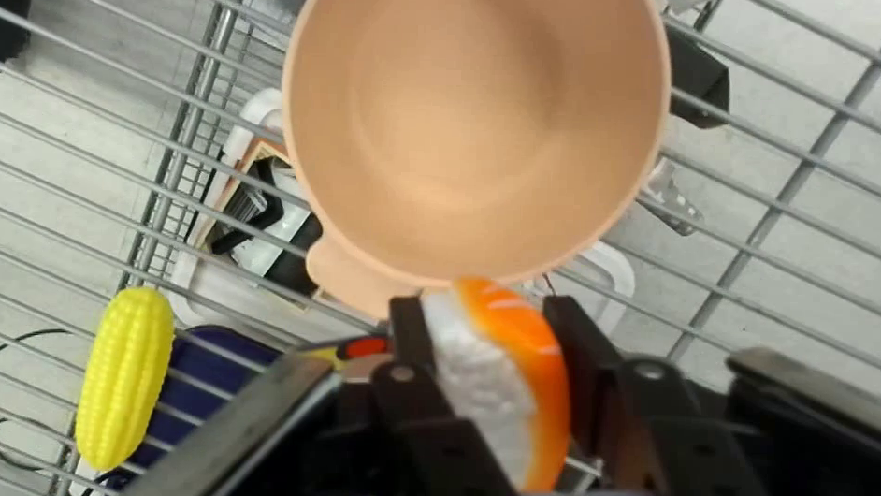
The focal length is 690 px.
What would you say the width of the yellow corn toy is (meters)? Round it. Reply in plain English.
It's about 0.03 m across.
